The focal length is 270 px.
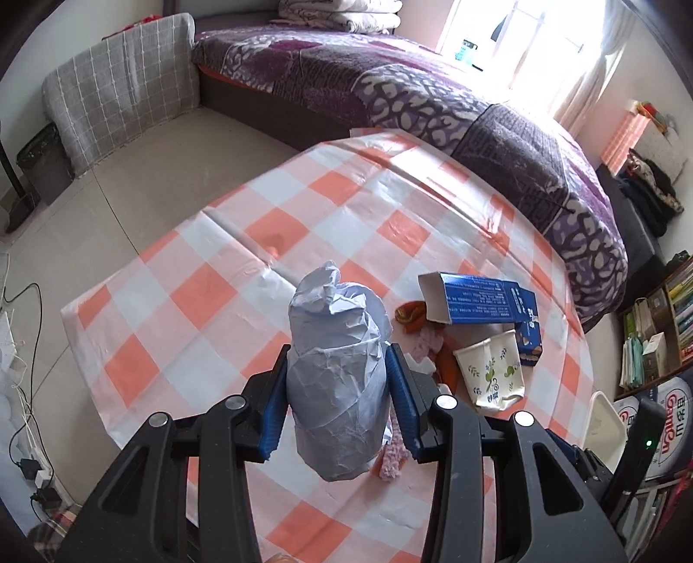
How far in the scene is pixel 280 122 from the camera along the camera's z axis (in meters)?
0.73

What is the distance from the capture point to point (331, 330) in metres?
0.09

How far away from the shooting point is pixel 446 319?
219mm

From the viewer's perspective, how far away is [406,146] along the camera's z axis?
0.45 meters

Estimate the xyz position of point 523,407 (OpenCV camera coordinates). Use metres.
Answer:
(0.221, 0.146, 0.244)

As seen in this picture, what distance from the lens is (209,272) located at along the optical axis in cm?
25.5

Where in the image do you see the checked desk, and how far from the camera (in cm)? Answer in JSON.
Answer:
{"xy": [243, 225], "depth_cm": 29.0}

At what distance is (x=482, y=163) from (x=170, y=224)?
0.76 metres

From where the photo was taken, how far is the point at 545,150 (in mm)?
476

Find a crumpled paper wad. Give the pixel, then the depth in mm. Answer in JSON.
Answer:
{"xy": [336, 373], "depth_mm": 85}

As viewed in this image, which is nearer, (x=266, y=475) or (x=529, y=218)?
(x=266, y=475)

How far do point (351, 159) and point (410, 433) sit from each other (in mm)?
402

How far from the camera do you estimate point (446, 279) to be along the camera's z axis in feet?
0.78

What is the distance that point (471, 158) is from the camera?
467 mm

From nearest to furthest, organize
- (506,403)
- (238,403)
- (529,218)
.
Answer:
1. (238,403)
2. (506,403)
3. (529,218)

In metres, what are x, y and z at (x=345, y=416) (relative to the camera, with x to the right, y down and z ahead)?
(0.001, 0.044, 0.084)

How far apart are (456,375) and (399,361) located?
0.536 feet

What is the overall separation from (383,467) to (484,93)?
1043 mm

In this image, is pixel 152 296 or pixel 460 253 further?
pixel 460 253
